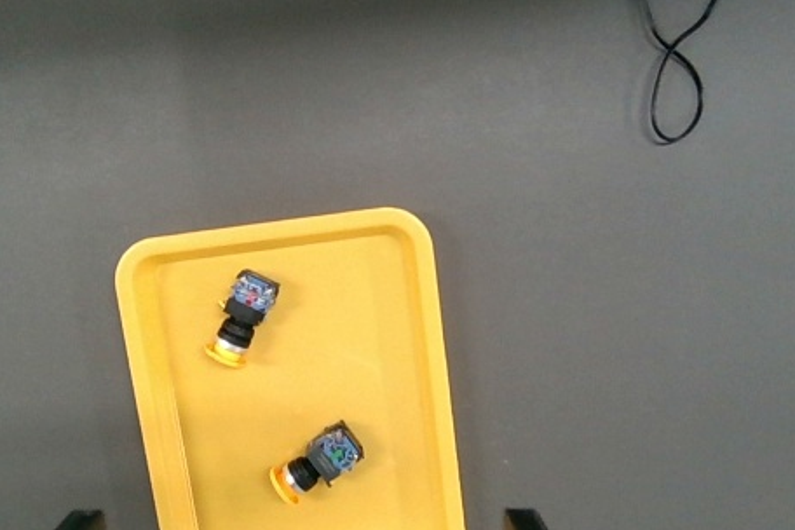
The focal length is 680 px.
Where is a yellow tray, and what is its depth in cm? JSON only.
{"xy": [349, 346], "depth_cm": 59.1}
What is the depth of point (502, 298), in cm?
58.2
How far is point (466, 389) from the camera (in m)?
0.595
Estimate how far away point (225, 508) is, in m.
0.617
